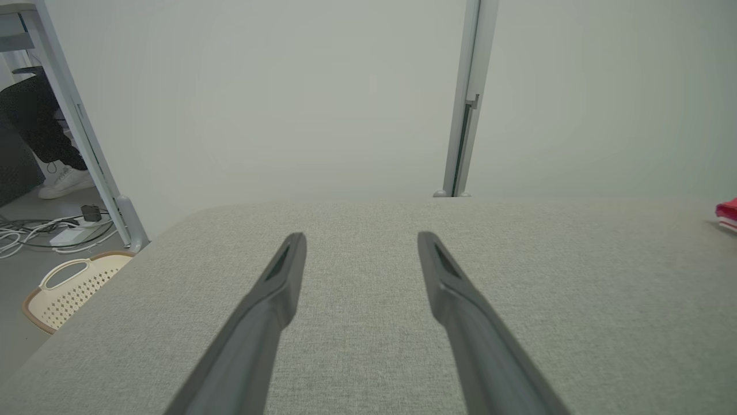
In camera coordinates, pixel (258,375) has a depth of 6.3 cm.
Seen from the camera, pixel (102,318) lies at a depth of 27.6 cm.
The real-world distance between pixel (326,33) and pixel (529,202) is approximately 57.9 cm.
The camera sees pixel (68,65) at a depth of 65.8 cm.
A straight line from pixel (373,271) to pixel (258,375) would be 25.5 cm long.
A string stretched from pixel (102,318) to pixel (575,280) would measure 50.1 cm.
